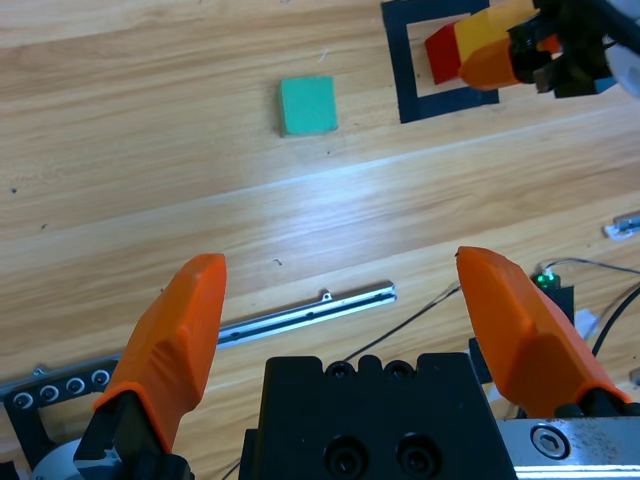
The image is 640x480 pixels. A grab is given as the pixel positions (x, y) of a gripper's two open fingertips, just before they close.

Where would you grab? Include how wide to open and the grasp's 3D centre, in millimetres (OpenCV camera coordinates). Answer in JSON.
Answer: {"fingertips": [[265, 115], [339, 108]], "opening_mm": 63, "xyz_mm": [-13, -110, 328]}

